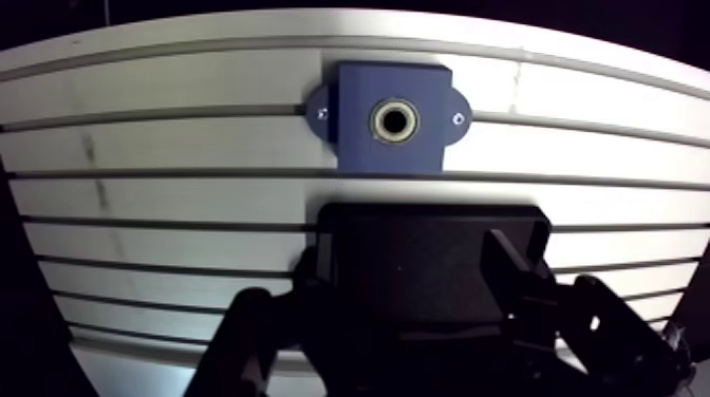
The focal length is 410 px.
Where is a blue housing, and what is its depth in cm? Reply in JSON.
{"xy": [359, 148], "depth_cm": 27.5}
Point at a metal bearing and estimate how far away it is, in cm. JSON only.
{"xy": [393, 120], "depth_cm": 26.6}
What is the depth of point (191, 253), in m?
0.348
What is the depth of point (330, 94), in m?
0.271
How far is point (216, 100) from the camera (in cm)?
28.2
